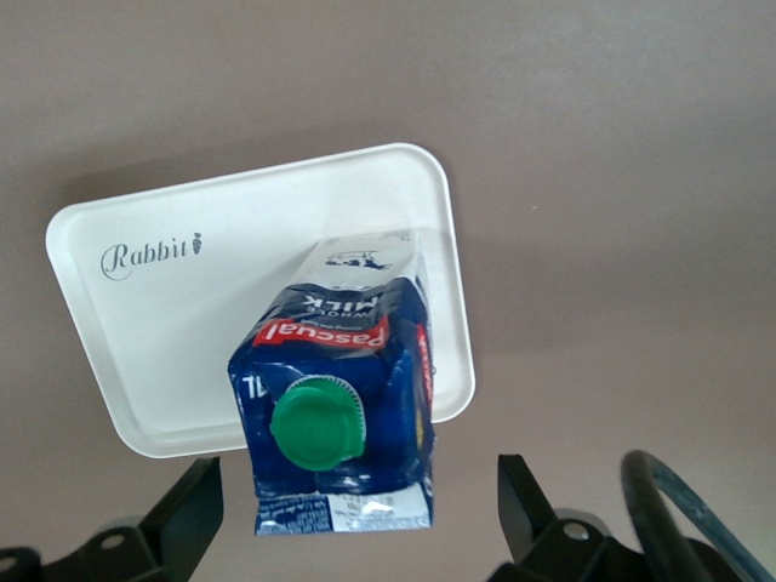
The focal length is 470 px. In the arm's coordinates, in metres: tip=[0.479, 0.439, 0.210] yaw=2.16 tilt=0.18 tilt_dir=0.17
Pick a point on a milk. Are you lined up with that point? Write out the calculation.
Milk: at (334, 376)
Spot straight below the gripper: (360, 462)
Gap right in the picture ≈ -0.008 m
Gap up in the picture ≈ 0.031 m
Picture right, in the arm's axes = (cos(yaw), sin(yaw)) = (cos(2.16), sin(2.16)) = (-0.556, 0.831)
Picture up, in the arm's axes = (-sin(yaw), cos(yaw)) = (-0.831, -0.556)
Move = gap right × picture right + gap up × picture up = -0.008 × (-0.556, 0.831) + 0.031 × (-0.831, -0.556) = (-0.021, -0.024) m
New position = tip + move = (0.479, 0.439) + (-0.021, -0.024) = (0.458, 0.415) m
Length of the move = √((-0.021)² + (-0.024)²) = 0.032 m
Lined up (within 0.02 m)? 0.032 ≥ 0.02, so no
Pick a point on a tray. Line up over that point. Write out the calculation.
Tray: at (183, 326)
Spot straight below the gripper: (360, 462)
Gap right in the picture ≈ -0.164 m
Gap up in the picture ≈ -0.021 m (measured parallel to the ground, though from here the point appears above the landing spot)
Picture right, in the arm's axes = (cos(yaw), sin(yaw)) = (cos(2.16), sin(2.16)) = (-0.556, 0.831)
Picture up, in the arm's axes = (-sin(yaw), cos(yaw)) = (-0.831, -0.556)
Move = gap right × picture right + gap up × picture up = -0.164 × (-0.556, 0.831) + (-0.021) × (-0.831, -0.556) = (0.109, -0.125) m
New position = tip + move = (0.479, 0.439) + (0.109, -0.125) = (0.588, 0.314) m
Length of the move = √(0.109² + (-0.125)²) = 0.166 m
Already lined up (within 0.02 m)? 0.166 ≥ 0.02, so no
